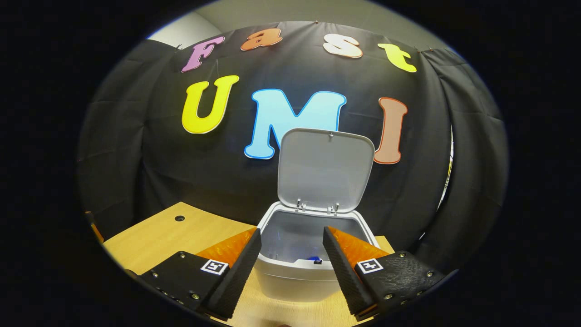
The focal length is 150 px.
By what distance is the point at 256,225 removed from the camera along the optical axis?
23.69 inches

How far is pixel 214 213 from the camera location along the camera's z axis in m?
0.626

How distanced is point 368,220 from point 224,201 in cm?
66.9

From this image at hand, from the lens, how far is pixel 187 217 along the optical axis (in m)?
0.544

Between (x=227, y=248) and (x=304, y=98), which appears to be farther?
(x=304, y=98)

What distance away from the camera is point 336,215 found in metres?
0.306

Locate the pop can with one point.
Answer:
[315, 260]

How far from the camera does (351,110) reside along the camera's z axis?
43.9 cm

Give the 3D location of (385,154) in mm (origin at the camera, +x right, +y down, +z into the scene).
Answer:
(360, -59, 468)

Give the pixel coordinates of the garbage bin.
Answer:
(291, 281)

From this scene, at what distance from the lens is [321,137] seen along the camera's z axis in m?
0.263

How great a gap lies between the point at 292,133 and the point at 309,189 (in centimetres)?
13.9

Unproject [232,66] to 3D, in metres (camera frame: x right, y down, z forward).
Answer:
(-0.269, -0.515, 0.450)

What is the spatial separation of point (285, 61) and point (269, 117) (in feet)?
0.962

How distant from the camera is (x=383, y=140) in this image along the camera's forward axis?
0.453 meters

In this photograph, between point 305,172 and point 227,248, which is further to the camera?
point 305,172

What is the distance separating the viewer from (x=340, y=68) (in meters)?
0.413

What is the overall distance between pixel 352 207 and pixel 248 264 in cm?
27.6

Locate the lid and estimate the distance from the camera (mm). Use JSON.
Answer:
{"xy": [325, 172], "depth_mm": 288}

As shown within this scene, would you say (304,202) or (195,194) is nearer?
(304,202)
